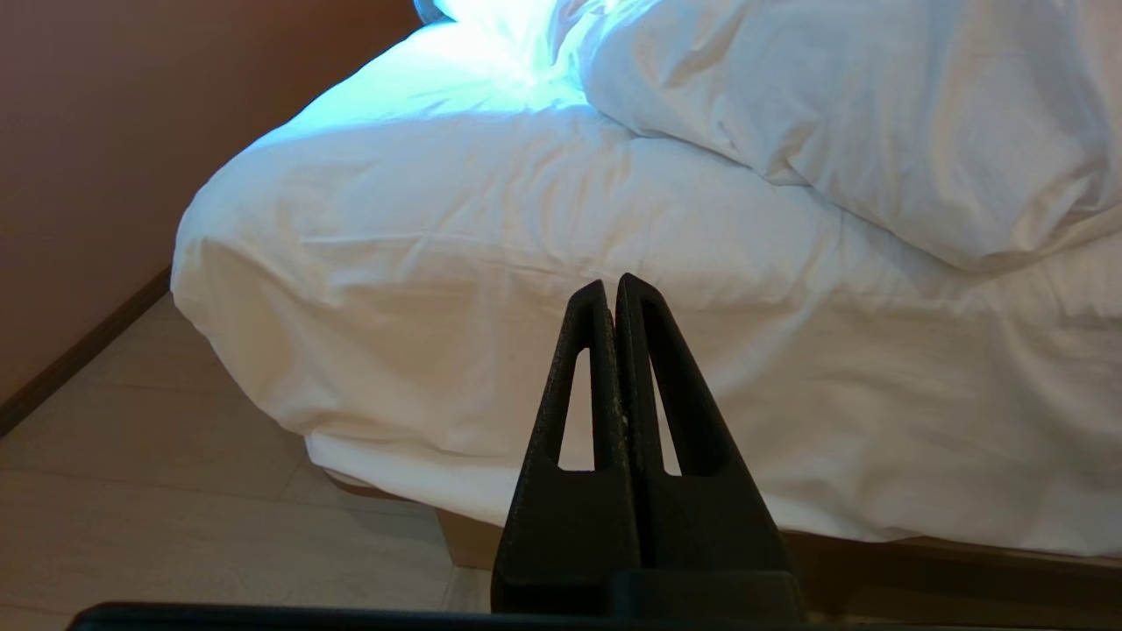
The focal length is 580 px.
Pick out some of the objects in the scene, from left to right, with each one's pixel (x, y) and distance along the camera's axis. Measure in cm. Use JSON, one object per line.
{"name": "bed with white sheet", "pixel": [389, 272], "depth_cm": 44.4}
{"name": "white duvet", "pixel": [987, 135], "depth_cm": 32.4}

